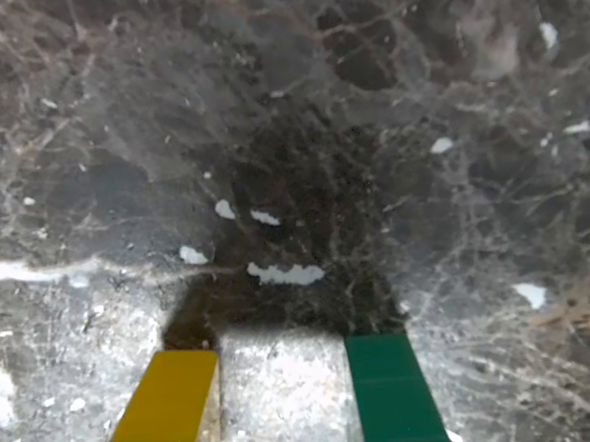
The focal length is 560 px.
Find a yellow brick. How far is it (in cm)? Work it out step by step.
Pixel: (174, 411)
Edge pixels: (131, 398), (218, 398)
Span in pixels = 218 - 131 = 87 px
Real span: about 1.8 cm
Depth = focal length * real span / span in pixels = 560 * 1.8 / 87 = 11.6 cm
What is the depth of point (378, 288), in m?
0.134
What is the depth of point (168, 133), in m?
0.125
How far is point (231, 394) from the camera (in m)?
0.144
